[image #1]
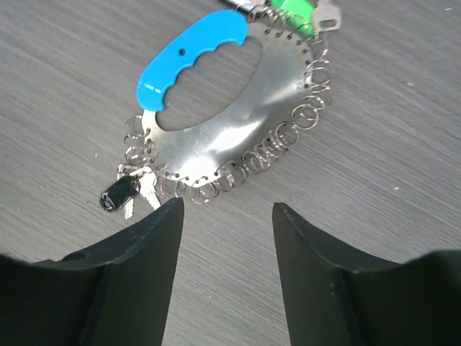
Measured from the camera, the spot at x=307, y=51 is 23.8 cm away.
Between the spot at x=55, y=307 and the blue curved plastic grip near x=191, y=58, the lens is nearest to the spot at x=55, y=307.
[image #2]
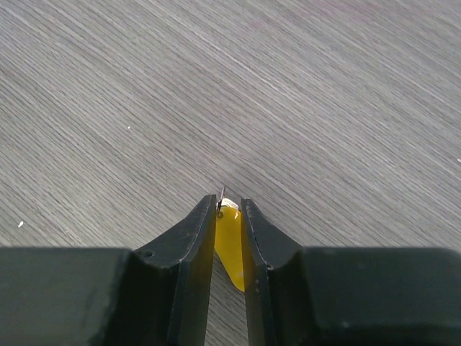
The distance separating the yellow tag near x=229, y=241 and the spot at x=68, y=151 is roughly 10.7 cm.
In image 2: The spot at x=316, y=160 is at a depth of 17.2 cm.
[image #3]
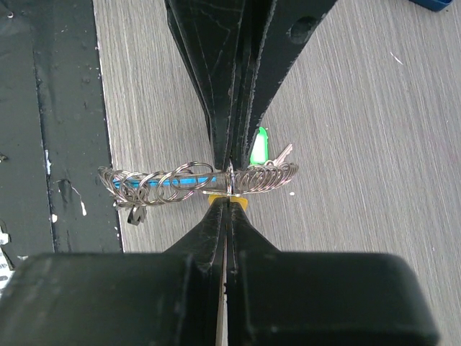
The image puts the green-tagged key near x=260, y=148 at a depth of 31.5 cm.
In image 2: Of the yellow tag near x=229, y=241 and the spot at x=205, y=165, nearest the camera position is the yellow tag near x=229, y=241.
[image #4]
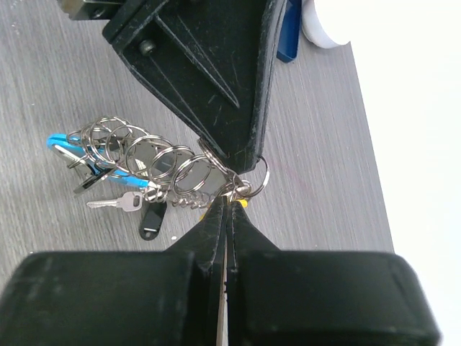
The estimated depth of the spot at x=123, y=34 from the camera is 10.6 cm.
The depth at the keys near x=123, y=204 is 29.3 cm.
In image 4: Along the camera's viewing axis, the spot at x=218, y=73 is 11.8 cm out.
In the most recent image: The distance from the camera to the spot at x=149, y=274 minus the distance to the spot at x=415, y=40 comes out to -52.4 cm.
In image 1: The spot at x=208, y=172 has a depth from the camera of 26.0 cm.
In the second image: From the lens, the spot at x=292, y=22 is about 20.0 cm away.
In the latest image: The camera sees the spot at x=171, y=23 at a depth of 10.7 cm.
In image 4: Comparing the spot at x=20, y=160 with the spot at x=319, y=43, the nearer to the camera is the spot at x=20, y=160.
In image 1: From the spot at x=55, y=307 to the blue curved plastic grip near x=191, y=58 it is 22.9 cm.
